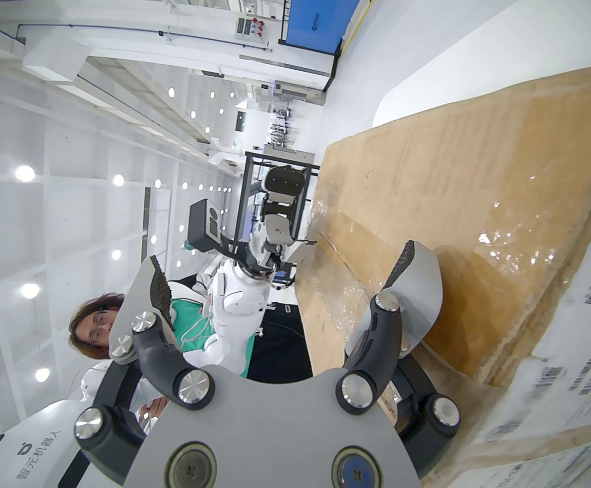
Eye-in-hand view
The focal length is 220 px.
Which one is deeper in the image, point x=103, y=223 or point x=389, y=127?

Point x=103, y=223

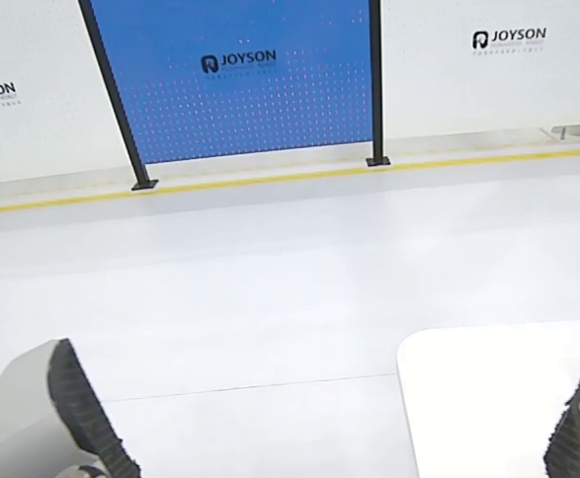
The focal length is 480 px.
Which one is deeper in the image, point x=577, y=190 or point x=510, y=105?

Point x=510, y=105

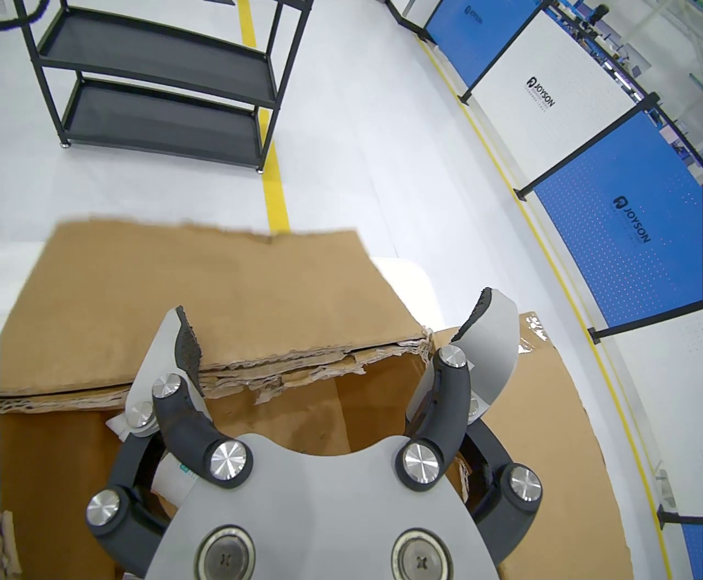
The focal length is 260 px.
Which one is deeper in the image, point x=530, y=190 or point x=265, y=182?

Point x=530, y=190

